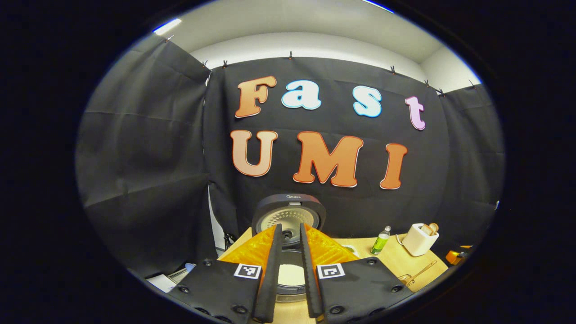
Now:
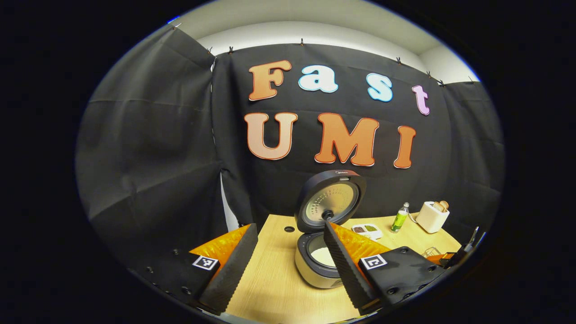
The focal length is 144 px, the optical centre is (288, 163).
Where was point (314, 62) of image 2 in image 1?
[299, 77]
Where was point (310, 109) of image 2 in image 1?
[291, 127]
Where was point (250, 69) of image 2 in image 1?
[238, 85]
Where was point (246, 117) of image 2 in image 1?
[232, 133]
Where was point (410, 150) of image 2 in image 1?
[399, 170]
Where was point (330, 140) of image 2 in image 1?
[308, 160]
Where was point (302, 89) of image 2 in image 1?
[284, 107]
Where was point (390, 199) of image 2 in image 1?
[376, 220]
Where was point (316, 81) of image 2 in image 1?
[299, 97]
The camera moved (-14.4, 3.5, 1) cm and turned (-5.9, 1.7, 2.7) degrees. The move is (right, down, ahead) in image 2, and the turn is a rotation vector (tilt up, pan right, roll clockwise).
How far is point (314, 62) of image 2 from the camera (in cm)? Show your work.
In image 1: (299, 77)
Lens distortion: too large to triangulate
Estimated depth ≈ 68.5 cm
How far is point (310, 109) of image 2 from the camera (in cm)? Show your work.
In image 1: (291, 127)
Lens distortion: too large to triangulate
Estimated depth ≈ 75.0 cm
